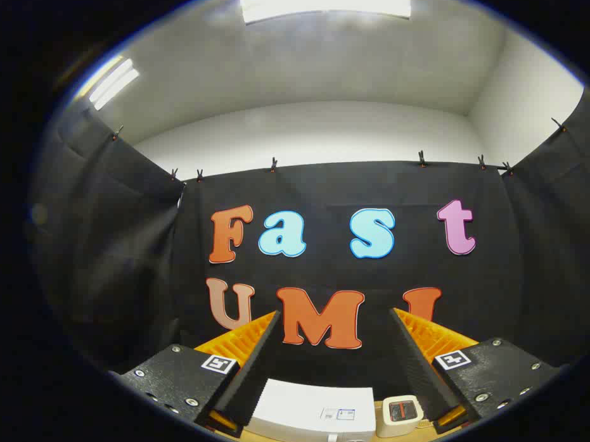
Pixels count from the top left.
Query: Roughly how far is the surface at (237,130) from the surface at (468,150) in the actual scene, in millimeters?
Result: 2403 mm
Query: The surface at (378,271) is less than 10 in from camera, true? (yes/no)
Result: no
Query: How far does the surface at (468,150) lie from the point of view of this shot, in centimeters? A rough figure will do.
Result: 142 cm
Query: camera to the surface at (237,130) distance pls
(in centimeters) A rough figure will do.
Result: 198 cm
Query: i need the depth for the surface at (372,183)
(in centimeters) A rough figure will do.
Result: 85 cm
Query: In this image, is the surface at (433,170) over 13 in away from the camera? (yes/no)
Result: yes
